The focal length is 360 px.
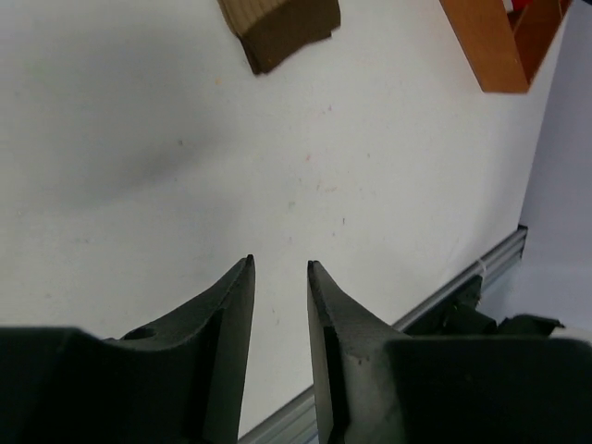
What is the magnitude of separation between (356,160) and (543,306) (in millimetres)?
649

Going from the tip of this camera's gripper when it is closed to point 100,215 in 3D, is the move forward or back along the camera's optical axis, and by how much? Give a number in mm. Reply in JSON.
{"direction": "forward", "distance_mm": 50}

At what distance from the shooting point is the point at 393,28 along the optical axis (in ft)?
0.98

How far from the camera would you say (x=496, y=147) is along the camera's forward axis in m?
0.50

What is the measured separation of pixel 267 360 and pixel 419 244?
0.23m

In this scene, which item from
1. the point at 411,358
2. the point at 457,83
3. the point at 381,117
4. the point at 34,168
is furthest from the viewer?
the point at 457,83

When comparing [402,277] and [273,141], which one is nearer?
[273,141]

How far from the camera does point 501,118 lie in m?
0.48

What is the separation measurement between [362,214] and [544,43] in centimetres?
28.6

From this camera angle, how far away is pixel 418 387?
31 millimetres

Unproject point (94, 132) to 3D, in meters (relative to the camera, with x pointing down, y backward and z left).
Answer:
(-0.047, -0.184, 0.103)

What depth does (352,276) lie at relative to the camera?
1.225ft

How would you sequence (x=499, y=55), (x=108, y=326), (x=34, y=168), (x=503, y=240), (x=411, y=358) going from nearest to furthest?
(x=411, y=358) → (x=34, y=168) → (x=108, y=326) → (x=499, y=55) → (x=503, y=240)

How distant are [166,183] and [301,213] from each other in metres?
0.12

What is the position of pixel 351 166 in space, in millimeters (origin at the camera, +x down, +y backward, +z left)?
(-50, -318, -49)

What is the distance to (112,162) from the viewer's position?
0.636 feet

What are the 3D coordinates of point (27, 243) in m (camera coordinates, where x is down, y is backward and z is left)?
(0.010, -0.181, 0.135)

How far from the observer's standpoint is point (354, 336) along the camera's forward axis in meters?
0.07

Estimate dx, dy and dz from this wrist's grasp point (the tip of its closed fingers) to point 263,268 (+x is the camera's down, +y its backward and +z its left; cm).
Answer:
(1.8, -14.0, 1.9)

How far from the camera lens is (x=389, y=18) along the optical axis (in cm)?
29.1

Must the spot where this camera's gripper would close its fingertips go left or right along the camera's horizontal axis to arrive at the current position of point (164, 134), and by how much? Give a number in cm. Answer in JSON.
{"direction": "left", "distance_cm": 6.9}

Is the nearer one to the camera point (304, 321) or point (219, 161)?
point (219, 161)

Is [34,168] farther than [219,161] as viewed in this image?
No

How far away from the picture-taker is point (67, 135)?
0.18 m

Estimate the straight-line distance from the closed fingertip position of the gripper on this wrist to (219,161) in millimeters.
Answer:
112

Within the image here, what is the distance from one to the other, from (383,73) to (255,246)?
0.18m

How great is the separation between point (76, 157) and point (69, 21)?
6.2 centimetres
